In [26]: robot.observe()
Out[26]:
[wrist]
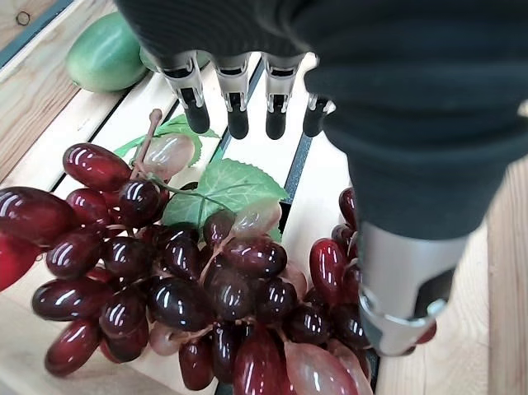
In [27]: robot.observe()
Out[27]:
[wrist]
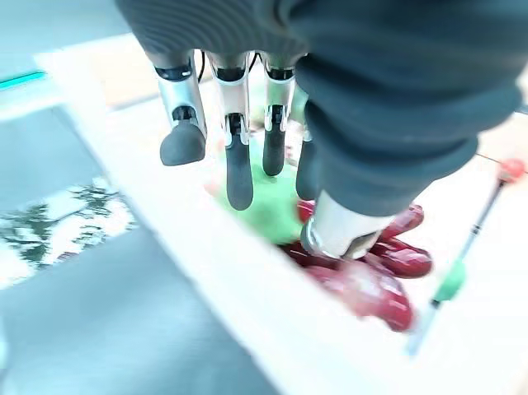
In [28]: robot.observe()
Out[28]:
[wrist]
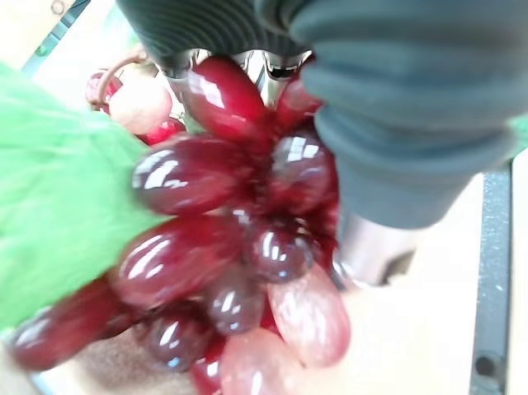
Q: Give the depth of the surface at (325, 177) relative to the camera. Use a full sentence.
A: The z-distance from the camera to the surface at (325, 177) is 8.2 centimeters.
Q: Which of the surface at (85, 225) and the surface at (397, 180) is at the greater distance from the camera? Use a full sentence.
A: Seen from the camera, of the surface at (85, 225) and the surface at (397, 180) the further one is the surface at (85, 225).
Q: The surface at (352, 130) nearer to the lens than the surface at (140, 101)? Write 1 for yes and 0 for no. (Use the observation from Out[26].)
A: 1
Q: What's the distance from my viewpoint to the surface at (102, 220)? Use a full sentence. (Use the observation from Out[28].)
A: The distance between the lens and the surface at (102, 220) is 8.8 centimeters.
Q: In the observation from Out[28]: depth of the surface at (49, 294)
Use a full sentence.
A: Along the camera's viewing axis, the surface at (49, 294) is 8.8 centimeters out.
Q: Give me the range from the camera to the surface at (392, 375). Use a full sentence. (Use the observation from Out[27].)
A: Seen from the camera, the surface at (392, 375) lies at a depth of 9.3 centimeters.
